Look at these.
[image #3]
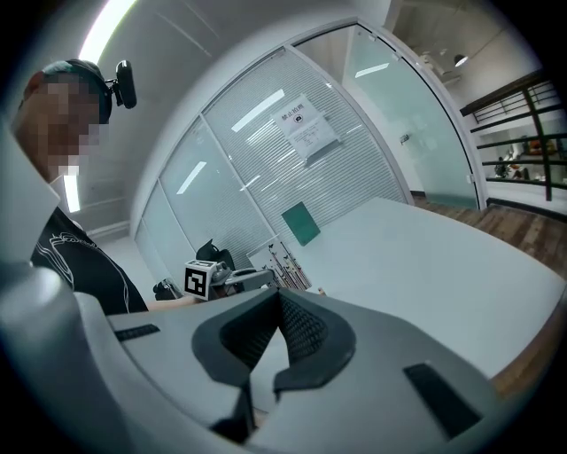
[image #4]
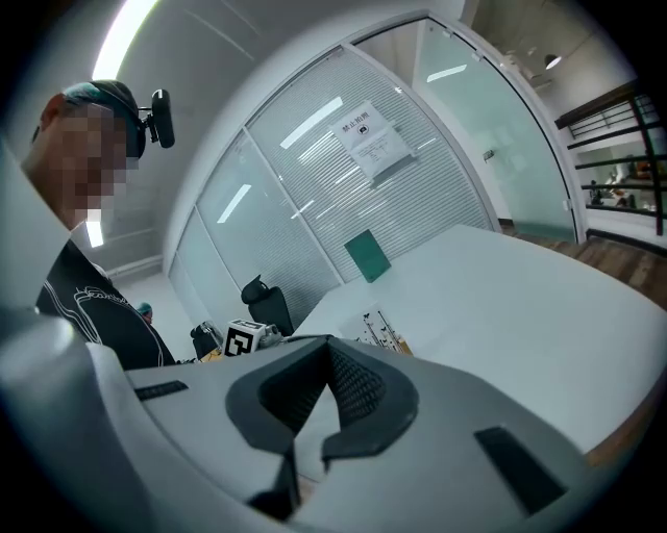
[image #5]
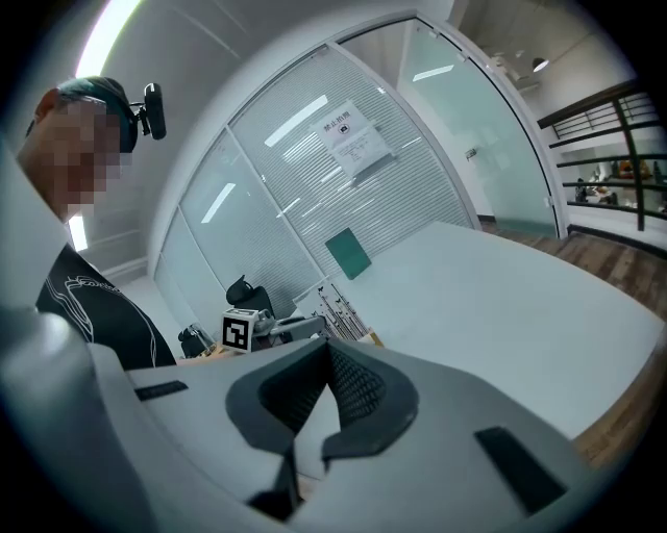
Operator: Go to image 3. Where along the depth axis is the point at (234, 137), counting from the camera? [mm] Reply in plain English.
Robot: 1058 mm or so.
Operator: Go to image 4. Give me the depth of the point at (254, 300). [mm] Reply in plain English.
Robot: Roughly 1221 mm.
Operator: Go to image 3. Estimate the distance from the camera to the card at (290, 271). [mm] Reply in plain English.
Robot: 286 mm from the camera.
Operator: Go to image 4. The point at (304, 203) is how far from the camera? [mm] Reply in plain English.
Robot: 1095 mm.
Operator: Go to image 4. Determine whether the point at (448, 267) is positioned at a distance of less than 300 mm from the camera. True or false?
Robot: false
